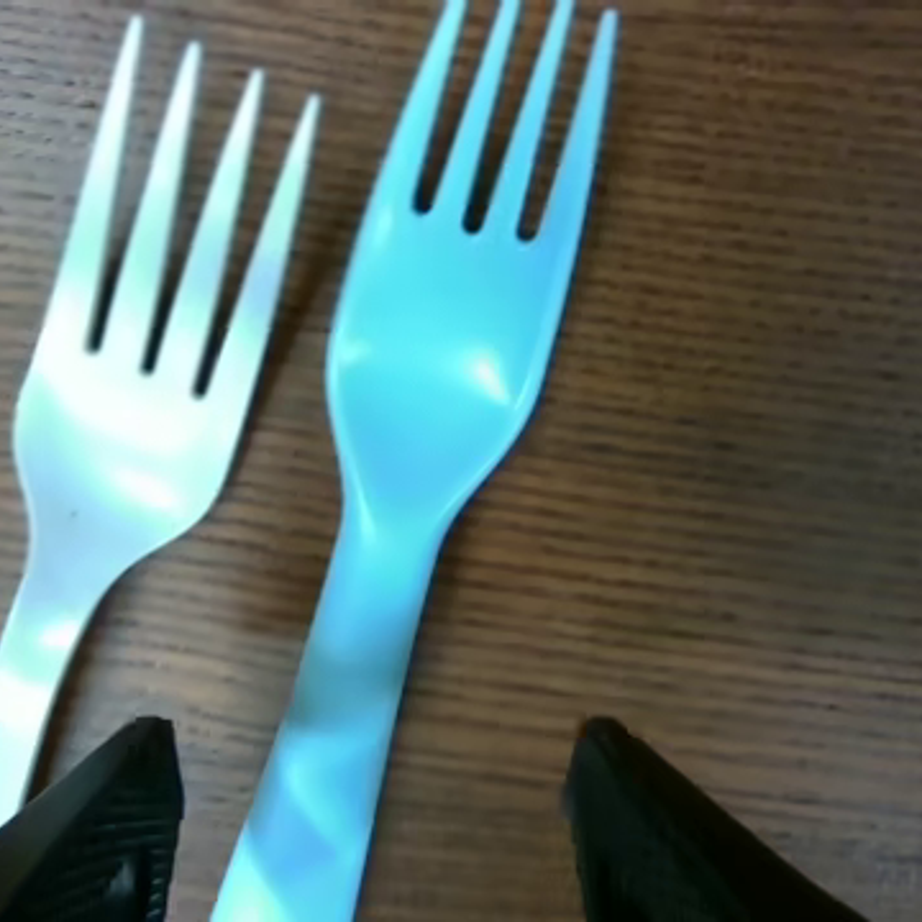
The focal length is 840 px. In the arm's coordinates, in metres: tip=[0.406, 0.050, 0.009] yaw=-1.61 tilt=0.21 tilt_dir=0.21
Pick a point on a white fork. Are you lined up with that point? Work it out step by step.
White fork: at (121, 436)
Where the gripper would land: (379, 706)
Offset right in the image: about -0.033 m
Offset up in the image: about 0.034 m
Image right, in the arm's axes = (cos(yaw), sin(yaw)) = (cos(-1.61), sin(-1.61)) = (-0.039, -0.999)
Image up, in the arm's axes = (-sin(yaw), cos(yaw)) = (0.999, -0.039)
Move = offset right * image right + offset up * image up = -0.033 * (-0.039, -0.999) + 0.034 * (0.999, -0.039) = (0.035, 0.032) m
Target = tip + move = (0.406, 0.050) + (0.035, 0.032) = (0.441, 0.082) m
Length of the move = sqrt(0.035^2 + 0.032^2) = 0.047 m
Lined up (within 0.02 m)? 0.047 >= 0.02, so no
